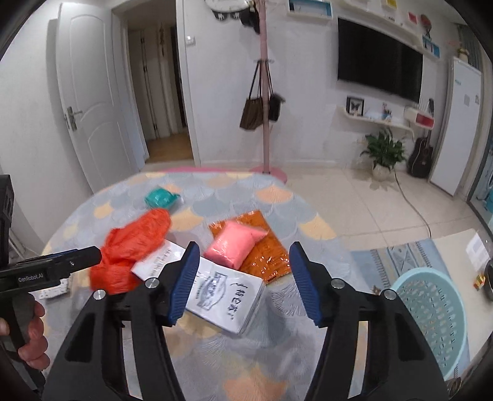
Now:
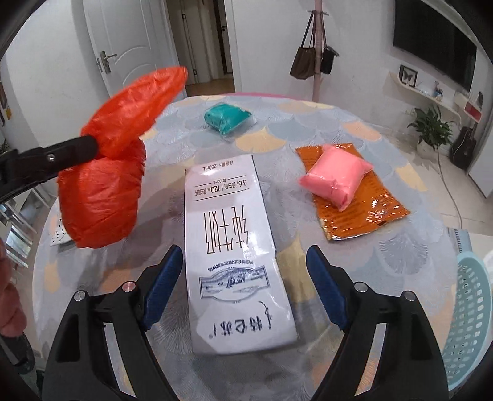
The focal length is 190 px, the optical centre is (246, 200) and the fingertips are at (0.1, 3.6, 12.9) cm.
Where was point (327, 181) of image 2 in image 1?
[218, 255]
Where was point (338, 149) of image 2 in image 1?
[235, 224]
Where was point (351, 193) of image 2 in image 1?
[238, 262]
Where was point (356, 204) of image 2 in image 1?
[249, 266]
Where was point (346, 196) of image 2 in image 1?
[233, 265]
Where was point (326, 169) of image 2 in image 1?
[220, 244]
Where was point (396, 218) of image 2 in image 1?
[287, 272]
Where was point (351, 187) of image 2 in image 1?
[238, 257]
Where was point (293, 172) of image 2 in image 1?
[203, 245]
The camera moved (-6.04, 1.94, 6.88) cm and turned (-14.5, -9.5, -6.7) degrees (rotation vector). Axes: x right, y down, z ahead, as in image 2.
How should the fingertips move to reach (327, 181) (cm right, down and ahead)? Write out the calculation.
In image 1: (218, 255)
Lens distortion: too large to triangulate
Estimated depth ≈ 13.4 cm
Right of the camera ≈ 6.1 cm
Down from the camera ≈ -1.5 cm
From the fingertips = (right, down, depth) - fingertips = (6.1, -1.5, 13.4) - (0.1, 3.6, 12.9) = (6.0, -5.1, 0.5) cm
Between the fingers? no
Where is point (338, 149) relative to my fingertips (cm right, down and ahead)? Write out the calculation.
In image 1: (235, 224)
Lens distortion: too large to triangulate
Estimated depth ≈ 15.2 cm
Right of the camera ≈ 8.3 cm
Down from the camera ≈ -4.6 cm
From the fingertips = (right, down, depth) - fingertips = (8.3, -4.6, 15.2) - (0.1, 3.6, 12.9) = (8.2, -8.2, 2.3) cm
Between the fingers? no
